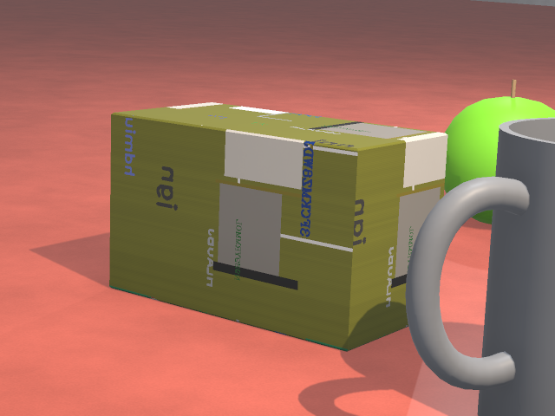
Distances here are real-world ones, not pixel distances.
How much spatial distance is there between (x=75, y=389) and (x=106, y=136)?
583 millimetres

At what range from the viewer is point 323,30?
2.62 metres

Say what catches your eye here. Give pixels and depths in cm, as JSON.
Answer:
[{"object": "mug", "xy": [510, 278], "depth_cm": 36.6}]

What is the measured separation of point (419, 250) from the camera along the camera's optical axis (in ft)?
1.14

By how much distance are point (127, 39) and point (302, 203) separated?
5.579ft

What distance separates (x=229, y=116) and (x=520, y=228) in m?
0.19

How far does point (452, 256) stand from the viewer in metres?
0.61

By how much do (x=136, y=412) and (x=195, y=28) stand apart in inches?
86.43

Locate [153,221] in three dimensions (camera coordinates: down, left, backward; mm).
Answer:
(6, 52, -506)

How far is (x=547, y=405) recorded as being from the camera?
1.177 feet

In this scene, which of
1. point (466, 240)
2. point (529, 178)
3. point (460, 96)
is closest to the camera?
point (529, 178)

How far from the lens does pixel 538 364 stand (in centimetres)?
35.9

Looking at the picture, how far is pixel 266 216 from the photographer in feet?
1.53

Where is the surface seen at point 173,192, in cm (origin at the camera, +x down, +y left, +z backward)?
(-0.6, 4.3, -49.6)

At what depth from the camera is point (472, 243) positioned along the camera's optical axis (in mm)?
641

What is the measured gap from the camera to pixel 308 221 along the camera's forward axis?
0.46 metres

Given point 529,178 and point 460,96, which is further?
point 460,96
